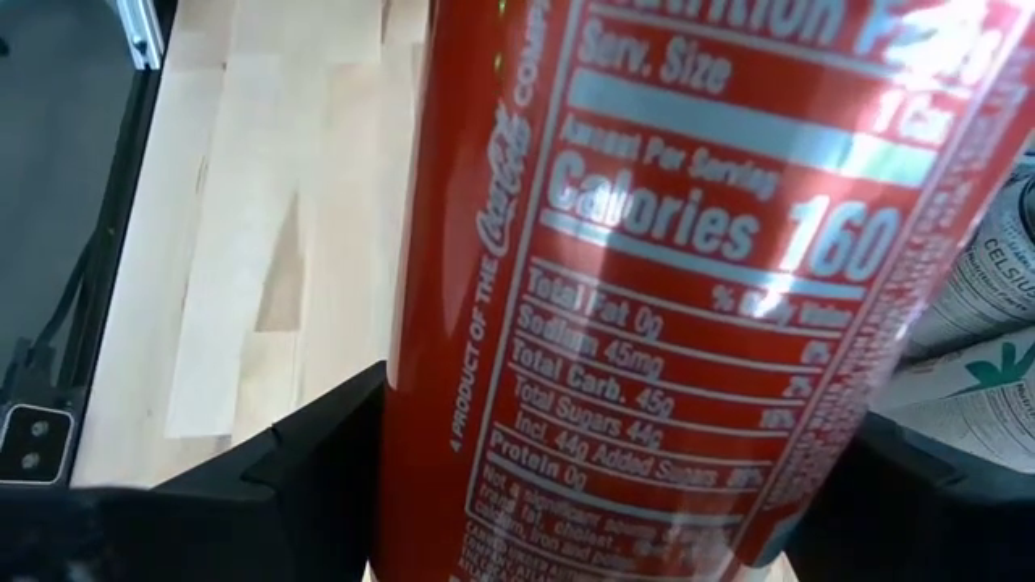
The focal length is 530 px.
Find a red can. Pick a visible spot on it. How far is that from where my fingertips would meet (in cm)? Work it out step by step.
Where the fingertips would meet: at (578, 380), depth ≈ 10.9 cm
Red can: at (680, 275), depth ≈ 5.2 cm
Ahead = object depth - fingertip depth = 5.2 - 10.9 = -5.7 cm
Right of the fingertips ≈ 0.4 cm
Down from the fingertips ≈ -2.0 cm
Distance = sqrt(ahead^2 + right^2 + down^2) = sqrt((-5.7)^2 + 0.4^2 + (-2.0)^2) = 6.1 cm
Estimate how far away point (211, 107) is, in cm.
44.7
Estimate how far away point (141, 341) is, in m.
0.37
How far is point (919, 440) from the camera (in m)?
0.07
